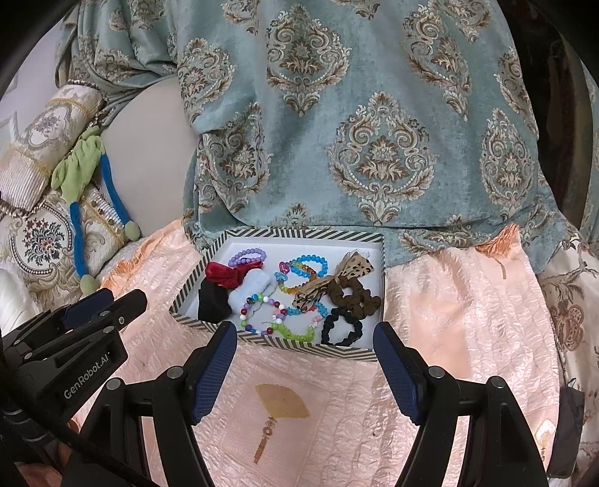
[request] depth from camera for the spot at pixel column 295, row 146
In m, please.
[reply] Roughly 0.420 metres.
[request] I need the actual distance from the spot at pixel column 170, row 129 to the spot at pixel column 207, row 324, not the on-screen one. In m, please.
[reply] Roughly 0.535 metres.
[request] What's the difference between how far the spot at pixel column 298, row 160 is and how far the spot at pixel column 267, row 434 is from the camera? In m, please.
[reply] Roughly 0.225 metres.
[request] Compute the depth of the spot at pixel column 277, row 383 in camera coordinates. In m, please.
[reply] Roughly 0.260 metres.
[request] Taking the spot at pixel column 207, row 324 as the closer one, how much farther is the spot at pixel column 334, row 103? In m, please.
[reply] Roughly 0.065 metres.
